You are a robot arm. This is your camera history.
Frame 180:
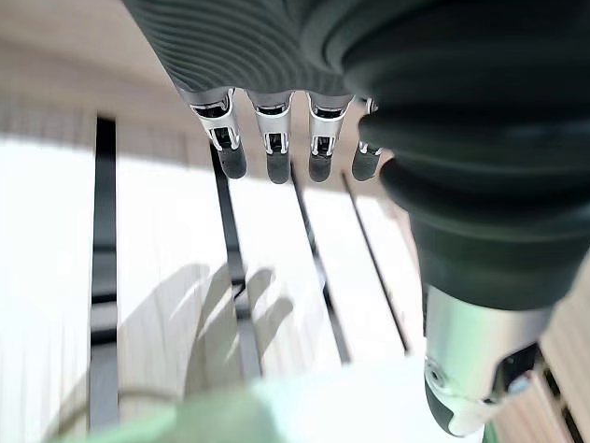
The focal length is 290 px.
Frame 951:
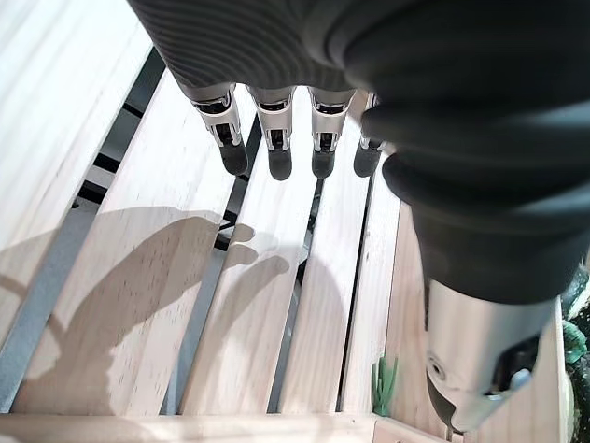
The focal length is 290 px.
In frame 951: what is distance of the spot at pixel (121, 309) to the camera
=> Its depth is about 7.2 inches.
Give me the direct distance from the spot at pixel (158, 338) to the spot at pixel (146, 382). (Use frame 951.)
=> I'd say 1.1 inches.
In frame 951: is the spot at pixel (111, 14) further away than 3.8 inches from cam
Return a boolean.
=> true
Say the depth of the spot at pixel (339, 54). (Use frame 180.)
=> It's 2.5 inches away.
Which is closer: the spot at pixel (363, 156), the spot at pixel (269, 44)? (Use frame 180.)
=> The closer one is the spot at pixel (269, 44).
